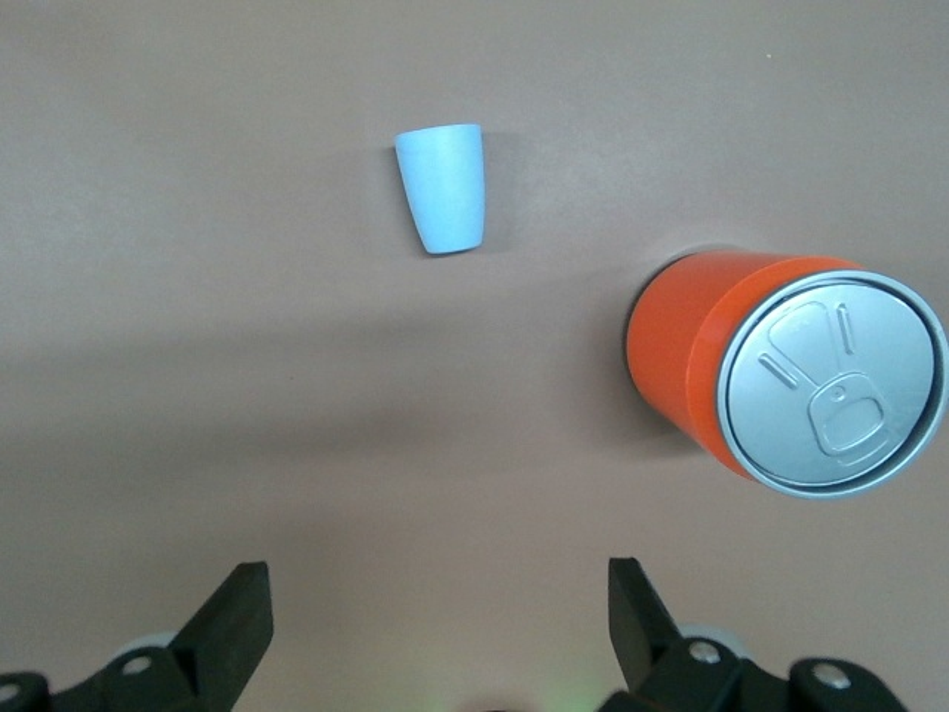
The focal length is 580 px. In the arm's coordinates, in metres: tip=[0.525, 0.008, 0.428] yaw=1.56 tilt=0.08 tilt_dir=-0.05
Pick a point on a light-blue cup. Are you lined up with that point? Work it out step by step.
Light-blue cup: at (439, 156)
Spot straight below the gripper: (464, 334)
Error right in the image ≈ -0.019 m
Error up in the image ≈ 0.164 m
Image right, in the arm's axes = (cos(yaw), sin(yaw)) = (cos(1.56), sin(1.56)) = (0.011, 1.000)
Image up, in the arm's axes = (-sin(yaw), cos(yaw)) = (-1.000, 0.011)
Move = error right × image right + error up × image up = -0.019 × (0.011, 1.000) + 0.164 × (-1.000, 0.011) = (-0.164, -0.017) m
Goal = tip + move = (0.525, 0.008) + (-0.164, -0.017) = (0.361, -0.009) m
Distance to move = √((-0.164)² + (-0.017)²) = 0.165 m
Lined up (within 0.02 m)? 0.165 ≥ 0.02, so no
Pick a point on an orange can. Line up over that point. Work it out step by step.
Orange can: at (798, 367)
Spot straight below the gripper: (464, 334)
Error right in the image ≈ 0.233 m
Error up in the image ≈ 0.007 m (measured in the arm's xy plane; from this camera angle, the point appears below the landing spot)
Image right, in the arm's axes = (cos(yaw), sin(yaw)) = (cos(1.56), sin(1.56)) = (0.011, 1.000)
Image up, in the arm's axes = (-sin(yaw), cos(yaw)) = (-1.000, 0.011)
Move = error right × image right + error up × image up = 0.233 × (0.011, 1.000) + 0.007 × (-1.000, 0.011) = (-0.004, 0.233) m
Goal = tip + move = (0.525, 0.008) + (-0.004, 0.233) = (0.521, 0.241) m
Distance to move = √((-0.004)² + 0.233²) = 0.233 m
Lined up before the move (within 0.02 m)? 0.233 ≥ 0.02, so no
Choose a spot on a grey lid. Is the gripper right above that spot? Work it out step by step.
Grey lid: at (832, 378)
Spot straight below the gripper: (464, 334)
Error right in the image ≈ 0.258 m
Error up in the image ≈ -0.002 m
Image right, in the arm's axes = (cos(yaw), sin(yaw)) = (cos(1.56), sin(1.56)) = (0.011, 1.000)
Image up, in the arm's axes = (-sin(yaw), cos(yaw)) = (-1.000, 0.011)
Move = error right × image right + error up × image up = 0.258 × (0.011, 1.000) + (-0.002) × (-1.000, 0.011) = (0.005, 0.258) m
Goal = tip + move = (0.525, 0.008) + (0.005, 0.258) = (0.530, 0.266) m
Distance to move = √(0.005² + 0.258²) = 0.258 m
Lined up (within 0.02 m)? 0.258 ≥ 0.02, so no
